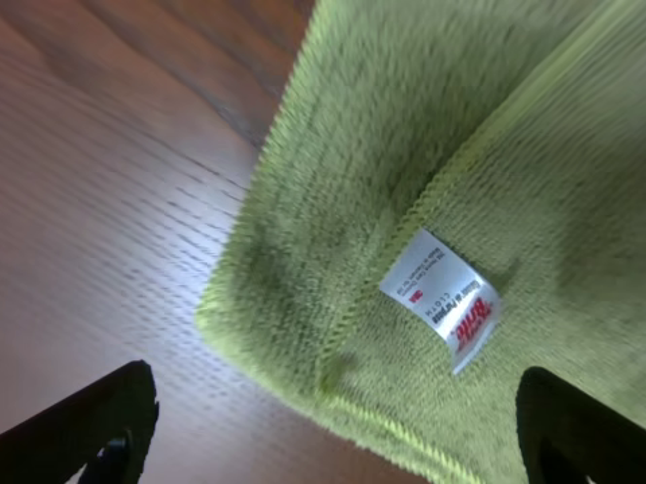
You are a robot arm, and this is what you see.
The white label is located 4.4 cm from the end effector's fingertips.
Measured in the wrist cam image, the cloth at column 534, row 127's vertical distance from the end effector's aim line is 5.1 cm up.
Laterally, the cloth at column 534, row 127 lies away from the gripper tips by 5.1 cm to the right.
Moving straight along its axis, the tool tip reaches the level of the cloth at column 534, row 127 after 4.1 cm.
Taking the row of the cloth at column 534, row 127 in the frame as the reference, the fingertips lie below it.
